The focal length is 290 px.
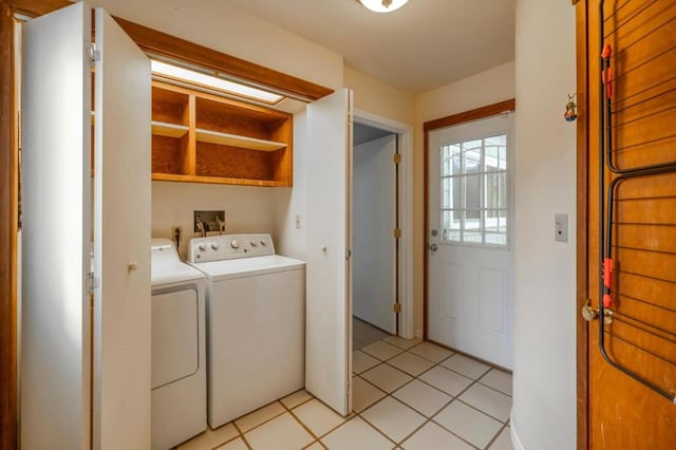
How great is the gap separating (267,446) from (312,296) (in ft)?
2.89

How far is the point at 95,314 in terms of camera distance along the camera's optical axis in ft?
3.48

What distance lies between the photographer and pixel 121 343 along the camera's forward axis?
3.92 ft

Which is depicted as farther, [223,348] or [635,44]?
[223,348]

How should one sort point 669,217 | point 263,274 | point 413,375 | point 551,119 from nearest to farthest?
1. point 669,217
2. point 551,119
3. point 263,274
4. point 413,375

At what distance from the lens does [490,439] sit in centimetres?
167

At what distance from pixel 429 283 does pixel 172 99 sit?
8.96 ft

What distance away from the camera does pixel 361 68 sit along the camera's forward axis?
2.48 m

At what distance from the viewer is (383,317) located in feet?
10.6

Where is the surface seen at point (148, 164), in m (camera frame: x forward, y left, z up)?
(1.44, 0.94, 0.30)

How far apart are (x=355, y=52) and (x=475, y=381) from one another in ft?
8.93

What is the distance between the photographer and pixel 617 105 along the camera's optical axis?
2.72ft

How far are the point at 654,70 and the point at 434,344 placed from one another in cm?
269

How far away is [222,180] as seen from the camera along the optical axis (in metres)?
2.07

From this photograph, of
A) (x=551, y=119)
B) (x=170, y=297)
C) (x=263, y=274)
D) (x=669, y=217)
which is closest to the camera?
(x=669, y=217)

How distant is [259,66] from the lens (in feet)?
5.71

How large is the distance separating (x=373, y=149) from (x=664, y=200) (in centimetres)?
273

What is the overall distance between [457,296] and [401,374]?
2.96 feet

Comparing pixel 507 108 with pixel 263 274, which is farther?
pixel 507 108

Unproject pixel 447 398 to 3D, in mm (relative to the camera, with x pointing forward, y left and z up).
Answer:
(2045, -774, -1231)

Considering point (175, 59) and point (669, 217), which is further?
point (175, 59)

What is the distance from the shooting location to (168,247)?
196cm

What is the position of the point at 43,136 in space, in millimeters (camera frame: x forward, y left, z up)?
(1083, 1103, 331)
